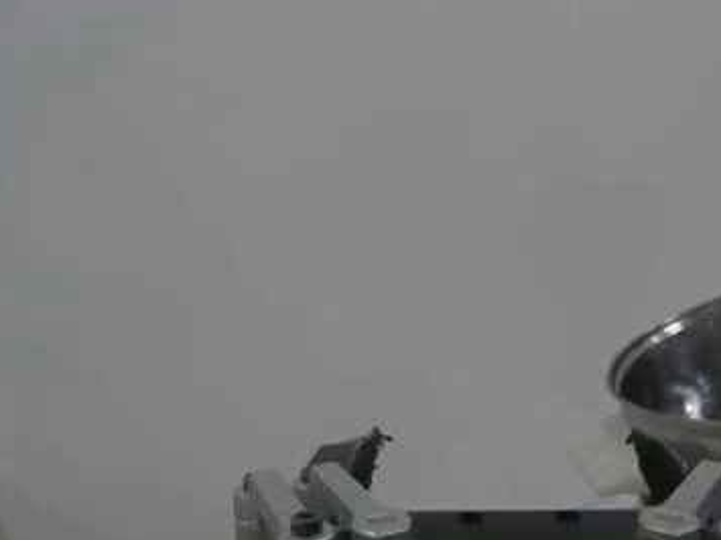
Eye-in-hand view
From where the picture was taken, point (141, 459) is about 73.8 cm away.
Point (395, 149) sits 66.6 cm from the camera.
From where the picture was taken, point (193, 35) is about 67.4 cm away.
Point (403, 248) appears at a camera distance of 67.8 cm.
